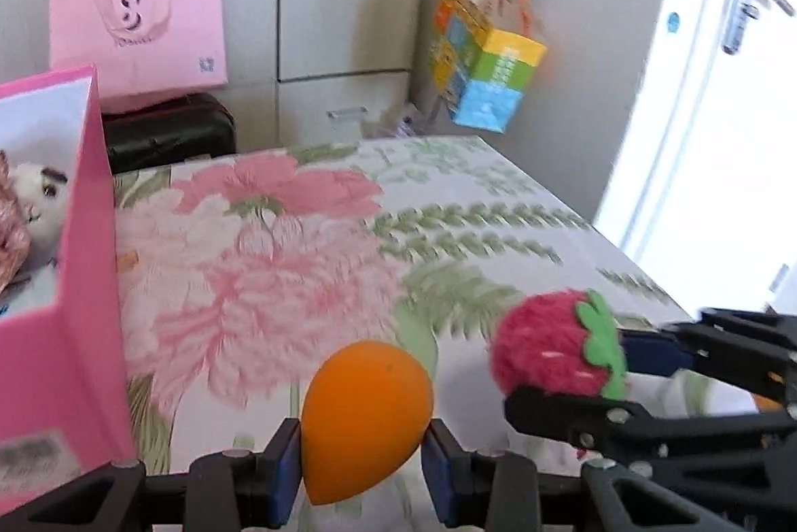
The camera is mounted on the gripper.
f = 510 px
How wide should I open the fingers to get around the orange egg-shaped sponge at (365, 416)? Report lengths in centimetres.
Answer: The orange egg-shaped sponge at (365, 416) is roughly 3.7 centimetres across.
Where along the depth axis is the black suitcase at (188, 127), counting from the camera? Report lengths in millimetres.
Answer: Along the camera's viewing axis, the black suitcase at (188, 127) is 798 millimetres out.
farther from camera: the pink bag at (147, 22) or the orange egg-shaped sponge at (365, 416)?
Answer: Checking the pink bag at (147, 22) against the orange egg-shaped sponge at (365, 416), the farther from the camera turns out to be the pink bag.
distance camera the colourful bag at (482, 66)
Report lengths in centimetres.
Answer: Looking through the camera, the colourful bag at (482, 66) is about 74.1 centimetres away.
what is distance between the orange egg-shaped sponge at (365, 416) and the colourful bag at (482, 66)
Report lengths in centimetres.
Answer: The real-world distance between the orange egg-shaped sponge at (365, 416) and the colourful bag at (482, 66) is approximately 76.7 centimetres.
